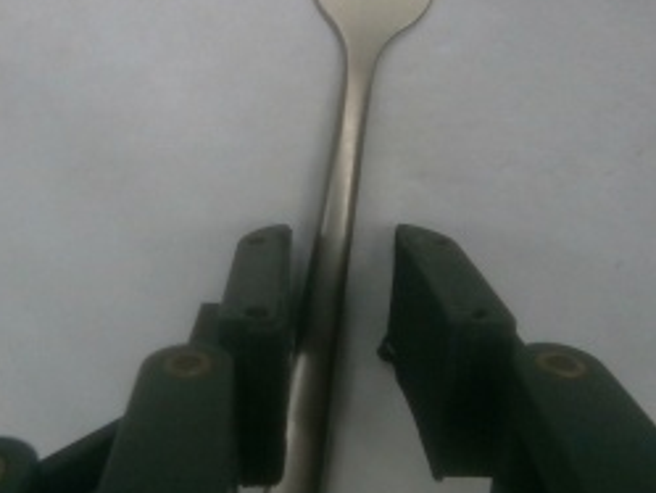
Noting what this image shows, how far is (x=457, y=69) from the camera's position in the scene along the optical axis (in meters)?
0.11

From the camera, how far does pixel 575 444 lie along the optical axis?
0.06 metres

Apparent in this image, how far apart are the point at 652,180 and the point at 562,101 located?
0.076ft

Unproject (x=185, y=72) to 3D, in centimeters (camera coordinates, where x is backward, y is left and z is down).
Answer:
(-10.6, 2.7, -3.3)

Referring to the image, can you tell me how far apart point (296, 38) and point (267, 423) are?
0.228 feet

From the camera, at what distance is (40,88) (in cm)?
10.5

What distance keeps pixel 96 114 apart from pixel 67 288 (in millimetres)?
35

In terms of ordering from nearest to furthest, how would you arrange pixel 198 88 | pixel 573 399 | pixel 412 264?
pixel 573 399 < pixel 412 264 < pixel 198 88

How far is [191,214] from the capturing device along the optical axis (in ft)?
0.36

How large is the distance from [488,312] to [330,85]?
0.06 meters

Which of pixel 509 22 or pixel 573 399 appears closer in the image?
pixel 573 399

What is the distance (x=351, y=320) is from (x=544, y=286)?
38 millimetres

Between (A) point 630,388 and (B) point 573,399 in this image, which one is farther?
(A) point 630,388

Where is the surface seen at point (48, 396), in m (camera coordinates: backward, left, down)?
(-0.115, 0.057, 0.031)

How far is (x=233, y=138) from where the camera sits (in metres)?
0.11

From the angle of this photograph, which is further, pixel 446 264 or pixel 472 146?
pixel 472 146

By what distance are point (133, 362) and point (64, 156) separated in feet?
0.14

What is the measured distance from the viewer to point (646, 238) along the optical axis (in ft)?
0.37

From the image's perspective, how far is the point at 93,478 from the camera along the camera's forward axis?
2.48 inches

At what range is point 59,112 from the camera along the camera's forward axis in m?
0.11

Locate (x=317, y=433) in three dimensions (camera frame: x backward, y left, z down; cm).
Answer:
(-11.5, 0.2, 3.7)

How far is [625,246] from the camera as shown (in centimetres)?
11.4

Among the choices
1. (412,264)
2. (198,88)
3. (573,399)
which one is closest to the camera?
(573,399)
